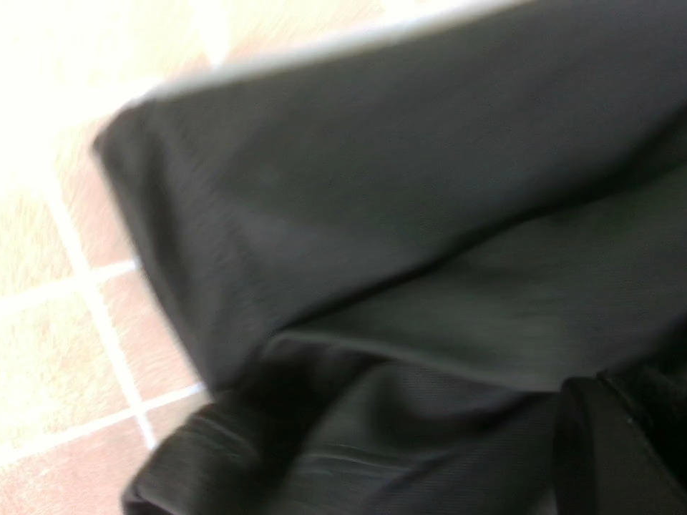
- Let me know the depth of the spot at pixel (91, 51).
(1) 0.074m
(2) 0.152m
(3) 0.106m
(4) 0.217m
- 2
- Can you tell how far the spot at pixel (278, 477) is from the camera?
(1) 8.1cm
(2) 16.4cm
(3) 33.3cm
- 2
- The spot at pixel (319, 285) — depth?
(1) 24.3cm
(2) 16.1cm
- 2
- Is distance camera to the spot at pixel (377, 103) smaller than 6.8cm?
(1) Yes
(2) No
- 2
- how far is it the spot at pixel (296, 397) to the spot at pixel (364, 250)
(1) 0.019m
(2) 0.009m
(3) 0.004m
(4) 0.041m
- 4
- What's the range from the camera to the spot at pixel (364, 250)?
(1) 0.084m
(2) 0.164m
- 2
